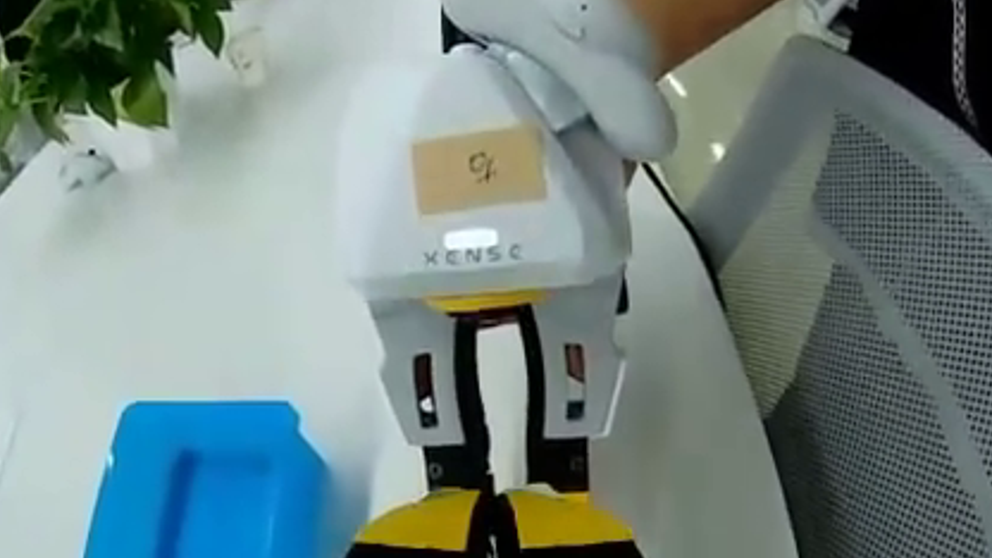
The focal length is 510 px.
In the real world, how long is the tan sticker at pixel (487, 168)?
Approximately 2.4 centimetres
